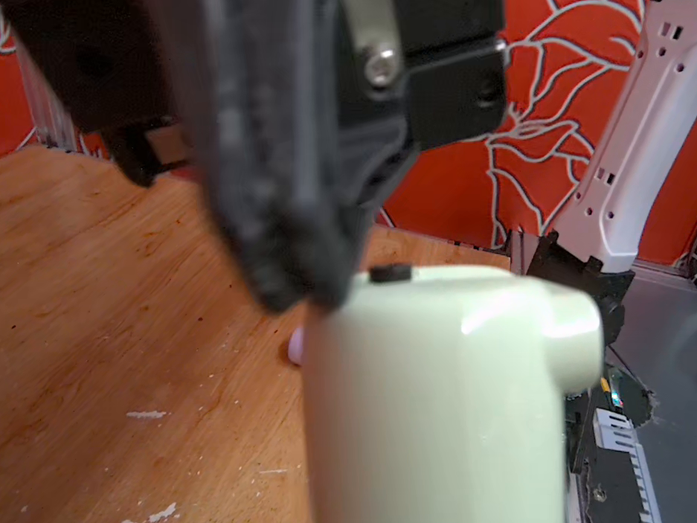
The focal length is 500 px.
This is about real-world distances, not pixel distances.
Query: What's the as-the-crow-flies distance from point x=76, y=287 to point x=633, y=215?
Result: 21.0 inches
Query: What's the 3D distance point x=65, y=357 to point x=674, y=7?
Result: 21.6 inches
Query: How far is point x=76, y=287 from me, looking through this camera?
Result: 22.2 inches
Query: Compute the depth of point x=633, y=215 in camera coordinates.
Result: 14.3 inches
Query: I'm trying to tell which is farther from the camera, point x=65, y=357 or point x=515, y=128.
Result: point x=515, y=128
